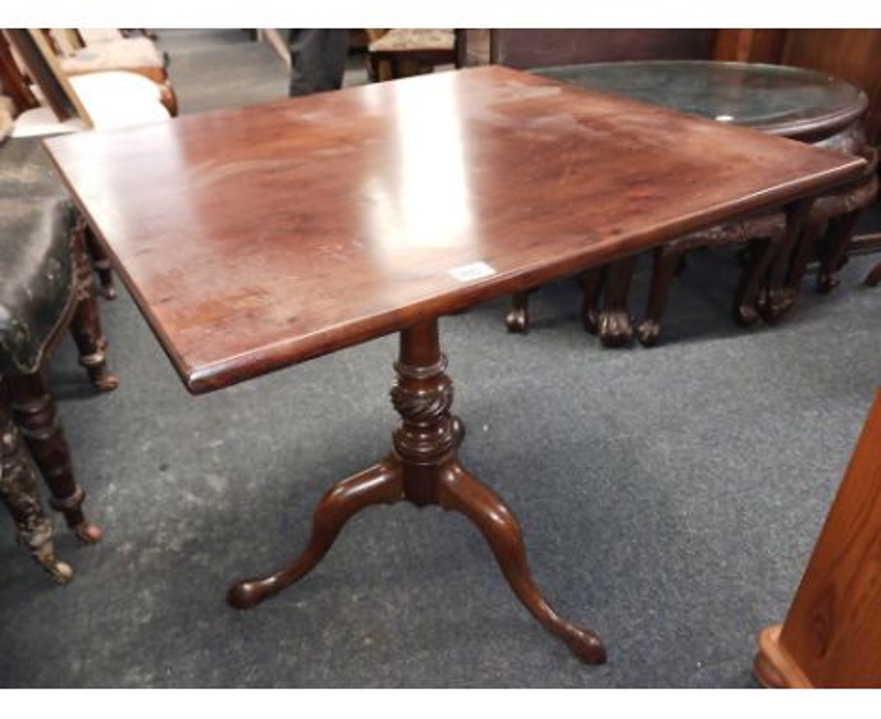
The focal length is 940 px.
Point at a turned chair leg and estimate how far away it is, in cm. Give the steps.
Position in the image: (89, 317)
Opposite edges: (78, 221), (100, 390)
Apparent size = √((100 - 78)² + (390 - 221)²) = 170 px
True size ≈ 29.8 cm
Distance = focal length × true size / apparent size = 940 × 29.8 / 170 = 164.8 cm
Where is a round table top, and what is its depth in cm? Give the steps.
Position in the image: (729, 91)
Opposite edges: (541, 68), (864, 106)
Apparent size = √((864 - 541)² + (106 - 68)²) = 325 px
True size ≈ 57.8 cm
Distance = focal length × true size / apparent size = 940 × 57.8 / 325 = 167.2 cm
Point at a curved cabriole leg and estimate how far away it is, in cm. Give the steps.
Position in the image: (422, 486)
Opposite edges: (392, 388), (584, 659)
Apparent size = √((584 - 392)² + (659 - 388)²) = 332 px
True size ≈ 44.4 cm
Distance = focal length × true size / apparent size = 940 × 44.4 / 332 = 125.7 cm
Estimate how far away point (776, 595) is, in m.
1.30
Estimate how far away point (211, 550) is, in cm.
139.6
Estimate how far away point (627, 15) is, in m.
2.00
